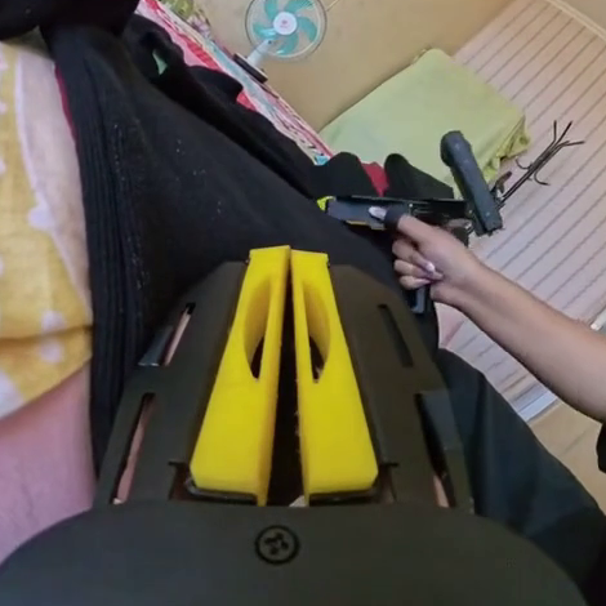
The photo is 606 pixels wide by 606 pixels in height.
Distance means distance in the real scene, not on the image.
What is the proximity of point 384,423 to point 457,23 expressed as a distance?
3295mm

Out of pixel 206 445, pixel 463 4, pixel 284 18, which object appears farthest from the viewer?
pixel 463 4

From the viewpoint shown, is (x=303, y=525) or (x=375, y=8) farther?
(x=375, y=8)

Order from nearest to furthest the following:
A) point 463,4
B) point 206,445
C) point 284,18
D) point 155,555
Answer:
point 155,555 → point 206,445 → point 284,18 → point 463,4

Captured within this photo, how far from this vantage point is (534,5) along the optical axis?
6.831ft

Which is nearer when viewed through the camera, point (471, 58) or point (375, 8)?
point (375, 8)

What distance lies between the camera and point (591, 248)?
6.849 feet

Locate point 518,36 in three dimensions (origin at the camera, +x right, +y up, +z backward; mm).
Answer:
(1851, 2167, -2207)

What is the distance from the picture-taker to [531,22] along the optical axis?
2.13 metres

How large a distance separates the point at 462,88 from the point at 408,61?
1.619 feet

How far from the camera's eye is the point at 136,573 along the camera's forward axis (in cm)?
4.5

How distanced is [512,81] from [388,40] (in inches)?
43.67

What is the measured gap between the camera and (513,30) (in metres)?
2.21

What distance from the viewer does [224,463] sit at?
2.62 inches

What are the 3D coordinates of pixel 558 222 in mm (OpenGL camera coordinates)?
(1827, 524, -2179)

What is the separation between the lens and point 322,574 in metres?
0.05

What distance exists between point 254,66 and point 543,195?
2.13 meters

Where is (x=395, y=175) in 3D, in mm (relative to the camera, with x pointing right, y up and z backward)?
(248, 333, -912)

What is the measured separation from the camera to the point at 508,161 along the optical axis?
2254 millimetres

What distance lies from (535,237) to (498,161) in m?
0.60

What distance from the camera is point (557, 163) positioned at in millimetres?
2160

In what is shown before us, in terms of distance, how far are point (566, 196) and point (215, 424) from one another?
292.2 centimetres

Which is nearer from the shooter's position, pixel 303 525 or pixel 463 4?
pixel 303 525
